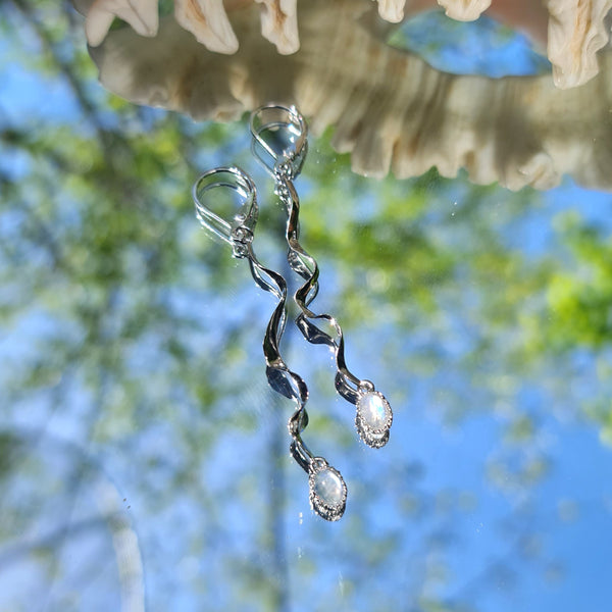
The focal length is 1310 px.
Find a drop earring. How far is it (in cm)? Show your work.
Pixel: (275, 365)
Edge pixels: (217, 169), (334, 518)
Apparent size = √((334 − 217)² + (518 − 169)²) = 368 px
True size ≈ 5.9 cm
Distance = focal length × true size / apparent size = 1310 × 5.9 / 368 = 21.0 cm
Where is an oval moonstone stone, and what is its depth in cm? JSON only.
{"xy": [373, 411], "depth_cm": 19.6}
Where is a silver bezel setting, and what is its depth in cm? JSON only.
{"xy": [317, 500], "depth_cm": 19.1}
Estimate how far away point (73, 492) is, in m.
0.192
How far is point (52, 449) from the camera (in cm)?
19.5
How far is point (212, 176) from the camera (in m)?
0.226
